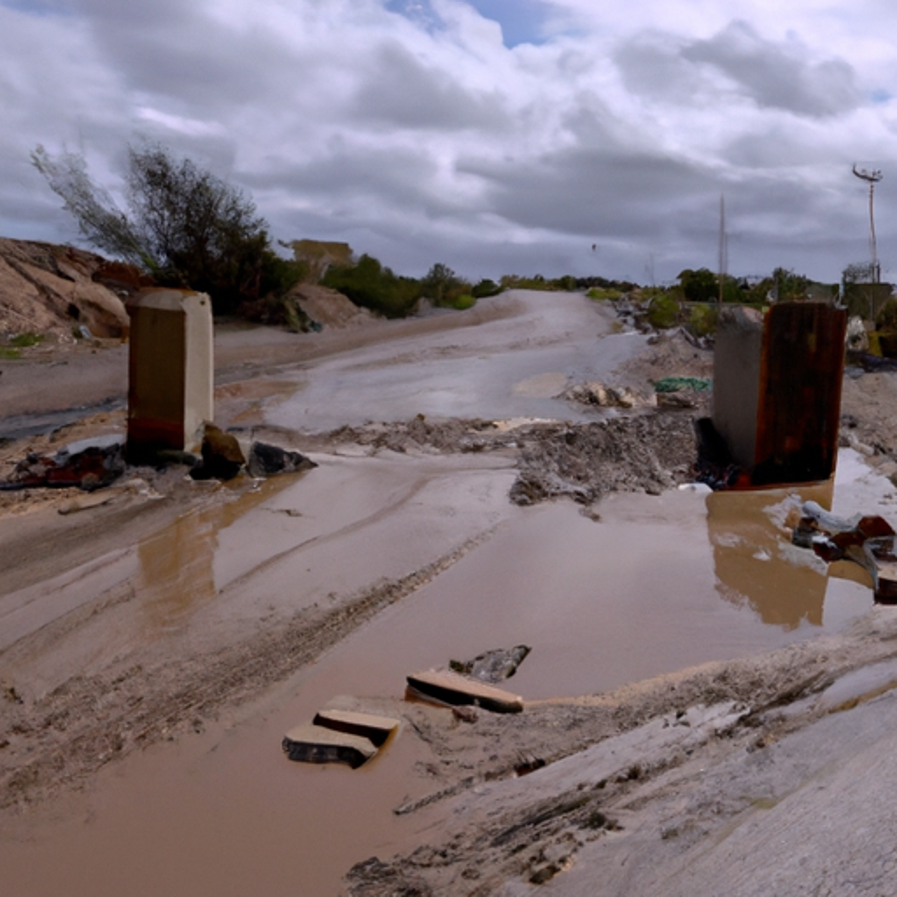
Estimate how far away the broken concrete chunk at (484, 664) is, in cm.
414.1
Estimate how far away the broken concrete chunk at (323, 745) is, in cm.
324.8
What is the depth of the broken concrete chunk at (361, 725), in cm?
339.3
